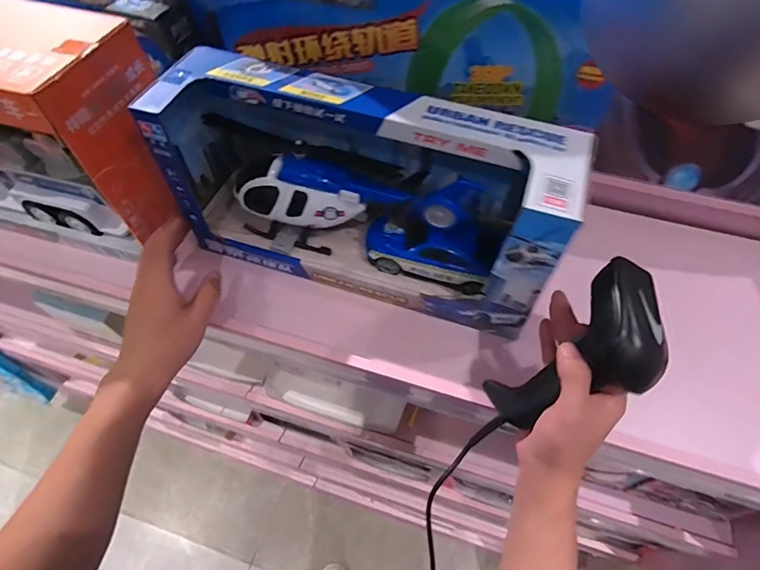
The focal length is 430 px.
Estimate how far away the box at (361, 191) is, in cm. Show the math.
Opposite edges: (131, 112), (584, 214)
Actual size ~ 48.5 cm
Apparent size = sqrt((584 - 131)**2 + (214 - 112)**2) = 464 px
Distance from the camera = focal length * actual size / apparent size = 430 * 48.5 / 464 = 44.9 cm
